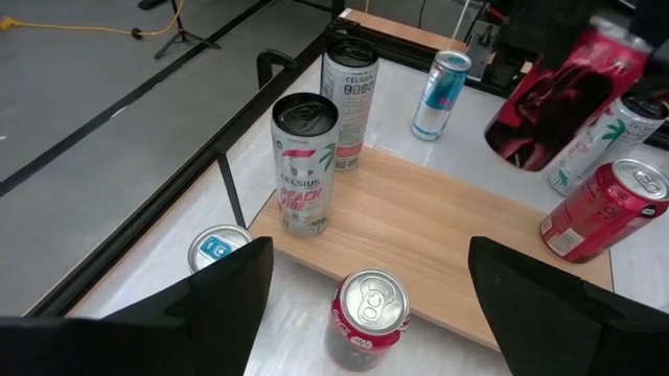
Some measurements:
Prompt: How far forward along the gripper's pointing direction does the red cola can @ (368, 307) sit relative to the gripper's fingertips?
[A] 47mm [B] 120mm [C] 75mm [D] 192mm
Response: B

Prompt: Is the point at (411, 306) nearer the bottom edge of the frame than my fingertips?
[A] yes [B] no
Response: A

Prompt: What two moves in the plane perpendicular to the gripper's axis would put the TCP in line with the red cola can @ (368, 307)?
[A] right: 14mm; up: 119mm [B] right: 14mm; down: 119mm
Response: B

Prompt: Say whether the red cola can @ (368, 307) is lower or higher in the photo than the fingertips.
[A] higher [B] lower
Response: B

